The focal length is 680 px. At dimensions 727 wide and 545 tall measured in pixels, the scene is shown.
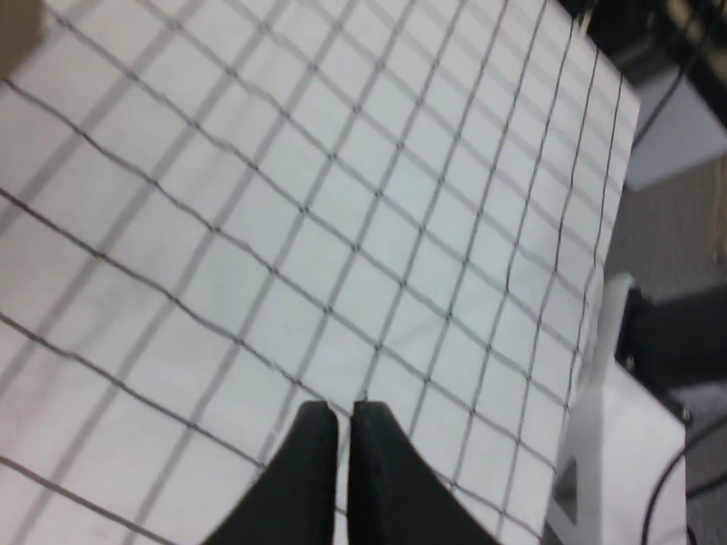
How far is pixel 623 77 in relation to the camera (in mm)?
795

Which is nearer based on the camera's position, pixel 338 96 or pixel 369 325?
pixel 369 325

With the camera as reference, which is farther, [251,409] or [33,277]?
[251,409]

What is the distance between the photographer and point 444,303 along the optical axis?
463mm

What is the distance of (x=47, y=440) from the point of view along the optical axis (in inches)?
10.73

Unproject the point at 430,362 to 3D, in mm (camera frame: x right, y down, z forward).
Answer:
(42, 57, 432)

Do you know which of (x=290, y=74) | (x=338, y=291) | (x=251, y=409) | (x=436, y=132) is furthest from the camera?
(x=436, y=132)

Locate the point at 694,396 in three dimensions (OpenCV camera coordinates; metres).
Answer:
(0.239, 0.090, 0.509)

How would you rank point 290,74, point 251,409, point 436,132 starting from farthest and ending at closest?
point 436,132 → point 290,74 → point 251,409

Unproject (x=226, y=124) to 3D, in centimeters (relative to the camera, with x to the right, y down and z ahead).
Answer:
(-8.2, -8.9, 41.1)

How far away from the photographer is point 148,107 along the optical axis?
379 mm

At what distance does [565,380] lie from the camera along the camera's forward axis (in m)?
0.515

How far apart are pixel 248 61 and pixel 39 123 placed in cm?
15.6

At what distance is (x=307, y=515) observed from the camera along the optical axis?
79 mm

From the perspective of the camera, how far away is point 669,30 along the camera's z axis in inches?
31.03

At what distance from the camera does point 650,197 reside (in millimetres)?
2132

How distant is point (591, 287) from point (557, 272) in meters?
0.042

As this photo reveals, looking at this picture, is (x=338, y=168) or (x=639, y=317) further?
(x=639, y=317)

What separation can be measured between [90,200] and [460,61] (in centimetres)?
37.1

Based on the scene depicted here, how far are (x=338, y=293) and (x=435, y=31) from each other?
29.7 centimetres

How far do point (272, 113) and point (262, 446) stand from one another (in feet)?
0.709

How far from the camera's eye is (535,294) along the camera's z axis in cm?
53.2

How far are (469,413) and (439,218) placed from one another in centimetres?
14.2
